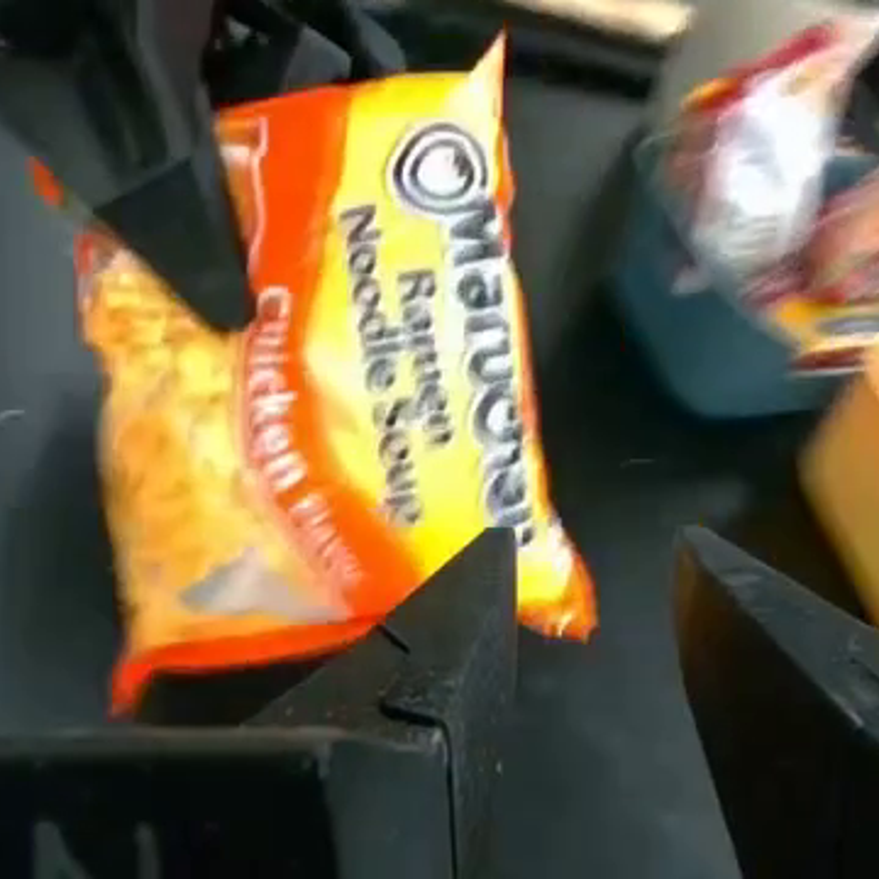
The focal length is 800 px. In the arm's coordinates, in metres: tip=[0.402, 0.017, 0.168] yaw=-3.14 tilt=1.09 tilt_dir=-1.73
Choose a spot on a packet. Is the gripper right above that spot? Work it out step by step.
Packet: at (323, 450)
Where the gripper would land: (395, 861)
Error right in the picture ≈ -0.043 m
Error up in the picture ≈ 0.058 m
Picture right, in the arm's axes = (cos(yaw), sin(yaw)) = (cos(-3.14), sin(-3.14)) = (-1.000, -0.002)
Picture up, in the arm's axes = (-sin(yaw), cos(yaw)) = (0.002, -1.000)
Move = error right × picture right + error up × picture up = -0.043 × (-1.000, -0.002) + 0.058 × (0.002, -1.000) = (0.043, -0.058) m
Target = tip + move = (0.402, 0.017) + (0.043, -0.058) = (0.445, -0.041) m
Length of the move = √(0.043² + (-0.058)²) = 0.072 m
Lined up (within 0.02 m)? 0.072 ≥ 0.02, so no
